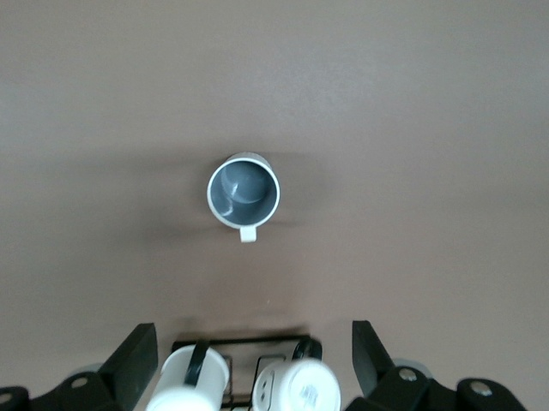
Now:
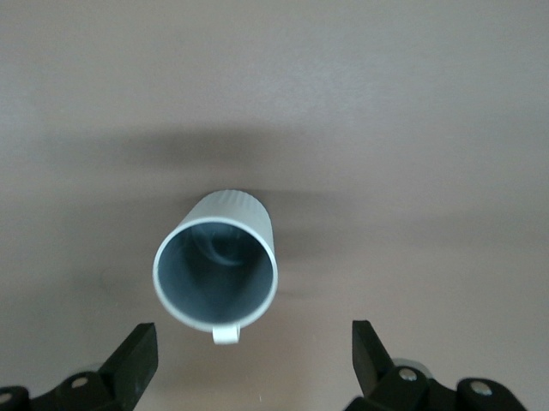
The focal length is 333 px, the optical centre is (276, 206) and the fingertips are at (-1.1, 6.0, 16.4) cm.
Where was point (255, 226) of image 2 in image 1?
[266, 164]
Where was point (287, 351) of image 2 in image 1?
[288, 265]
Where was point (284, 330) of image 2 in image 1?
[285, 249]
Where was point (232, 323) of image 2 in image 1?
[252, 224]
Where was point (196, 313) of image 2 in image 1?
[230, 219]
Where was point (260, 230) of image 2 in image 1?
[269, 167]
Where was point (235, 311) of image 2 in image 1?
[254, 219]
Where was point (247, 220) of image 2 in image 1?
[261, 161]
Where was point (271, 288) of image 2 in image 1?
[276, 201]
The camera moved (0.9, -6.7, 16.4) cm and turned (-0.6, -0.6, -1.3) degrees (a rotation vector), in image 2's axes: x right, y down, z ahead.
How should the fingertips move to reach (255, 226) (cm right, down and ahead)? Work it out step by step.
In image 1: (266, 164)
Lens distortion: small
Corrected for the turn = (266, 164) rotated by (0.6, 0.6, 1.3) degrees = (270, 160)
Shift in y = 160 - 226 = -66 px
Pixels from centre = 160 - 206 = -46 px
Depth = (focal length * move down - pixels from centre * move ahead) / shift = (333 * (-6.7) - (-46) * 16.4) / (-66) = (-2231.1 - (-754.4)) / (-66) = -1476.7 / (-66) = 22.4 cm
Right of the camera = (x - centre x) * depth / focal length = (255 - 276) * 22.4 / 333 = -1.4 cm
Down from the camera = (y - centre y) * depth / focal length = (226 - 206) * 22.4 / 333 = 1.3 cm
Offset = (right, down, depth) - fingertips = (-1.4, 1.3, 22.4) - (-1.1, 6.0, 16.4) = (-0.3, -4.7, 6.0) cm
Would closing now pinch that exact spot? no
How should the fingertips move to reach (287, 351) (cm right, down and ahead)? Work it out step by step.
In image 1: (288, 265)
Lens distortion: small
Corrected for the turn = (288, 265) rotated by (0.6, 0.6, 1.3) degrees = (290, 262)
Shift in y = 262 - 351 = -89 px
Pixels from centre = 262 - 206 = 56 px
Depth = (focal length * move down - pixels from centre * move ahead) / shift = (333 * (-6.7) - 56 * 16.4) / (-89) = (-2231.1 - 918.4) / (-89) = -3149.5 / (-89) = 35.4 cm
Right of the camera = (x - centre x) * depth / focal length = (287 - 276) * 35.4 / 333 = 1.2 cm
Down from the camera = (y - centre y) * depth / focal length = (351 - 206) * 35.4 / 333 = 15.4 cm
Offset = (right, down, depth) - fingertips = (1.2, 15.4, 35.4) - (-1.1, 6.0, 16.4) = (2.3, 9.4, 19.0) cm
Would closing now pinch that exact spot? no
